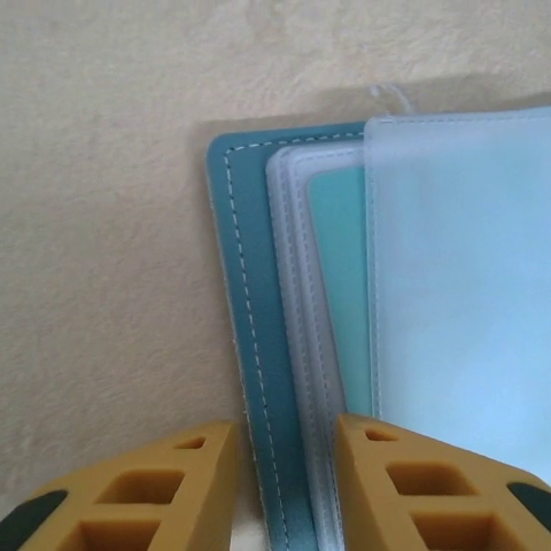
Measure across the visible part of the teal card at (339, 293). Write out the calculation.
Physical size ≈ 4.5 cm
Edge pixels: (336, 170), (343, 387)
Apparent size = √((343 − 336)² + (387 − 170)²) = 217 px
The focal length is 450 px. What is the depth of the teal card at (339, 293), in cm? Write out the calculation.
Distance from the camera = focal length × physical size ÷ apparent size = 450 × 4.5 ÷ 217 = 9.3 cm
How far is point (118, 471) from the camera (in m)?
0.070
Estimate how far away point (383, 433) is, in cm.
8.1
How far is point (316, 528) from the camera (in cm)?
9.9
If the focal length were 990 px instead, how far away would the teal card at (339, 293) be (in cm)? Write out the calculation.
Distance from the camera = focal length × physical size ÷ apparent size = 990 × 4.5 ÷ 217 = 20.5 cm
